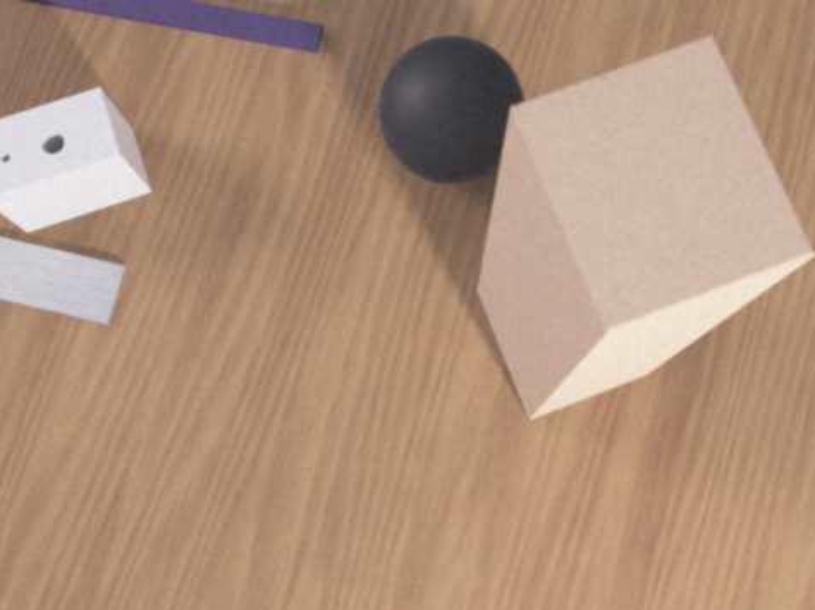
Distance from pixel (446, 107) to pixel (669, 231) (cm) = 19.5
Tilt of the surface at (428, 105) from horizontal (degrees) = 25
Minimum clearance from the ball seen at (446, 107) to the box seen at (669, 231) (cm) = 4.2
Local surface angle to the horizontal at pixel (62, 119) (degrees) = 0
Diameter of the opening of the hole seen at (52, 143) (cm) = 1.0
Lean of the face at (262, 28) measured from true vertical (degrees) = 90
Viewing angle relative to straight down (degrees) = 12
